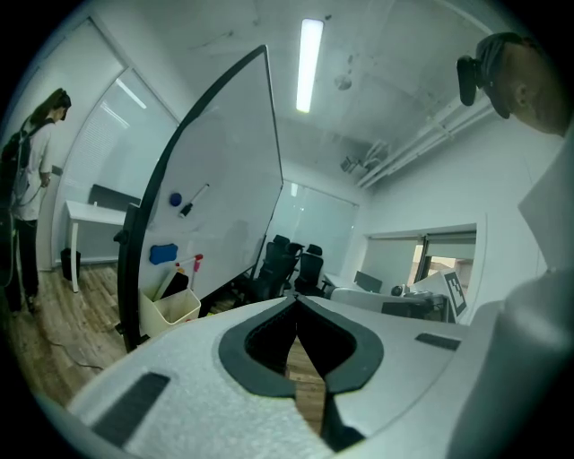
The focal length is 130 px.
Find the distance between the box at (175, 308) and the camera.
Answer: ~0.8 ft
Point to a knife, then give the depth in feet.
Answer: I can't see the knife here.
